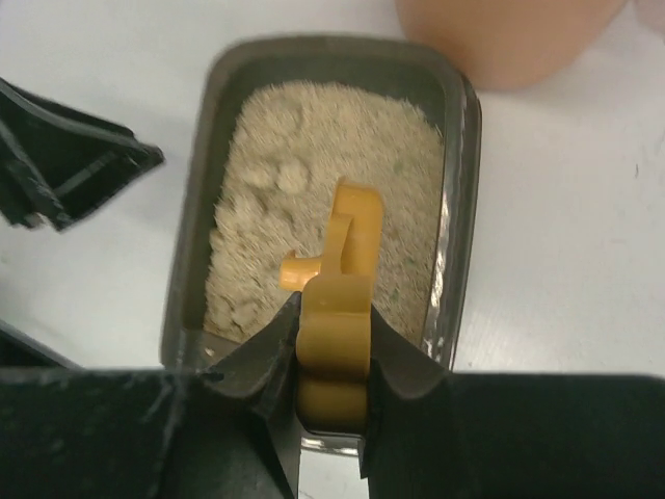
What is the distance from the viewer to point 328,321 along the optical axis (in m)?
0.095

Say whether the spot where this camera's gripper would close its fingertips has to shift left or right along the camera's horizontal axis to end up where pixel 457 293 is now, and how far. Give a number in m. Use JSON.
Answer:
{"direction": "right", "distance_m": 0.101}

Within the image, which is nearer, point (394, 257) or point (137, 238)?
point (394, 257)

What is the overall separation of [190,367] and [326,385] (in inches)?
12.01

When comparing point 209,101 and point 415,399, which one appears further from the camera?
point 209,101

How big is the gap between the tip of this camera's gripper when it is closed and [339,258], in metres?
0.043

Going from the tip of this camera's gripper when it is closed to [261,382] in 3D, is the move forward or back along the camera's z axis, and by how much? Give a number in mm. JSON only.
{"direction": "back", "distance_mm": 80}

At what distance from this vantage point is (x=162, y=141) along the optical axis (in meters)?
0.471

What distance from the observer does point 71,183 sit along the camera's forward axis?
249mm

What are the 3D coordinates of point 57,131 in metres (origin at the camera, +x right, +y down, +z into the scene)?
(-0.162, -0.071, 0.235)

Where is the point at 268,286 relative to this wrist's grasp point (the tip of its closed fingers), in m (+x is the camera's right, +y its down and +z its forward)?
(-0.063, 0.016, 0.251)

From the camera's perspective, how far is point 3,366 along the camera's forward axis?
46.7cm

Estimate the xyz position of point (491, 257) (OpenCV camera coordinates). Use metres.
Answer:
(0.153, 0.005, 0.392)

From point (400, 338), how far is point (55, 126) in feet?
0.797

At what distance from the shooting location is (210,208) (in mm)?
400

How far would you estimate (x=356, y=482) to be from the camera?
15.23 inches

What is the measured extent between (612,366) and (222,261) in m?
0.381

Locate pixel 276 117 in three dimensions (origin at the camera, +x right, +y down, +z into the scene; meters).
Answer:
(-0.059, -0.139, 0.418)

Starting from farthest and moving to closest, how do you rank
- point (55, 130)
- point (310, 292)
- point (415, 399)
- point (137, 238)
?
point (137, 238), point (55, 130), point (310, 292), point (415, 399)

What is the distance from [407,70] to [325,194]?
14.0 cm

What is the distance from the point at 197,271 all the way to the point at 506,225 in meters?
0.303

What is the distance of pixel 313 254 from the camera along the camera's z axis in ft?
1.309

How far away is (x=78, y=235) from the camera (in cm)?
48.0

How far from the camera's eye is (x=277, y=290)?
1.296 feet

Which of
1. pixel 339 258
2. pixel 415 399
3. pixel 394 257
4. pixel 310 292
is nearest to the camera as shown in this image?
pixel 415 399

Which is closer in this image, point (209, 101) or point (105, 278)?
point (209, 101)

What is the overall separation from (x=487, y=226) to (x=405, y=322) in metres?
0.124
